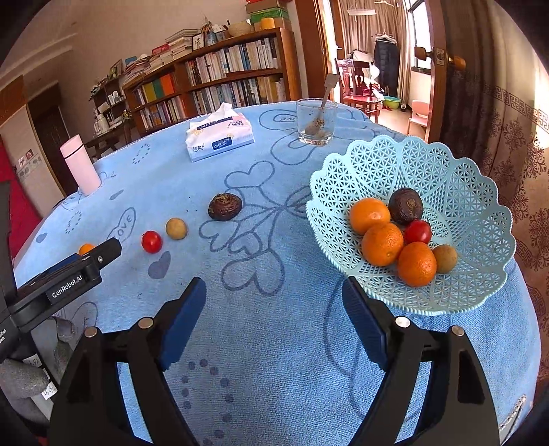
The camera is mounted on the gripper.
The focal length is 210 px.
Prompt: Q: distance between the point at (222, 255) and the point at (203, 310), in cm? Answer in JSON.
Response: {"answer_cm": 6.2}

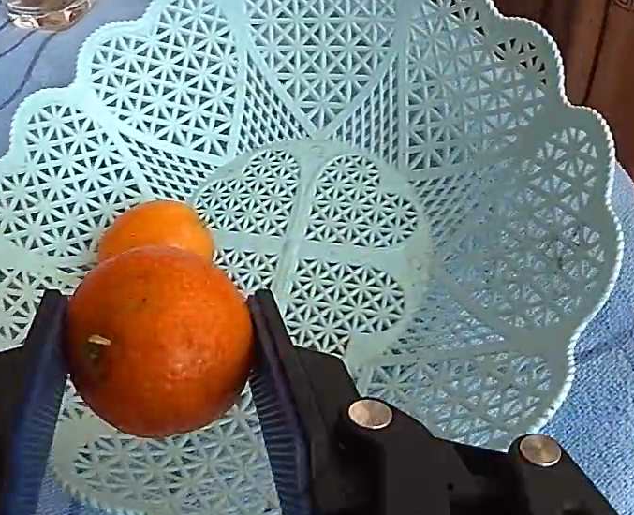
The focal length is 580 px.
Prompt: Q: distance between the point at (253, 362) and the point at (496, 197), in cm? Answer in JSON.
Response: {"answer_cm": 12.2}

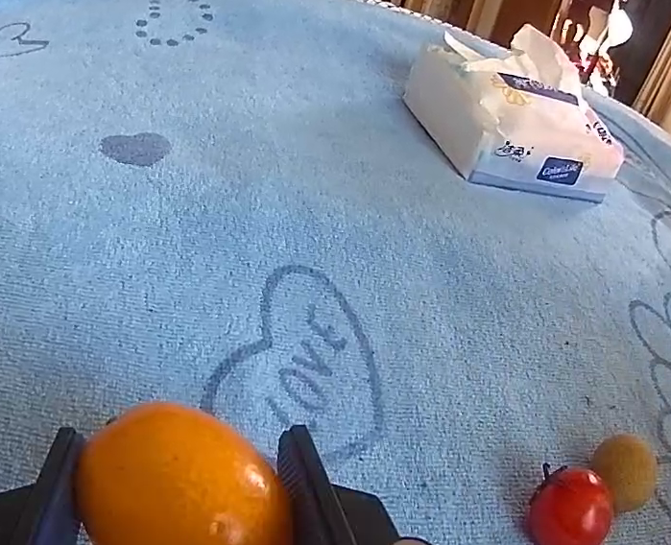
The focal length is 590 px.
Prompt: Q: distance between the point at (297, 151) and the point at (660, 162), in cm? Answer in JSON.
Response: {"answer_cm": 38.0}

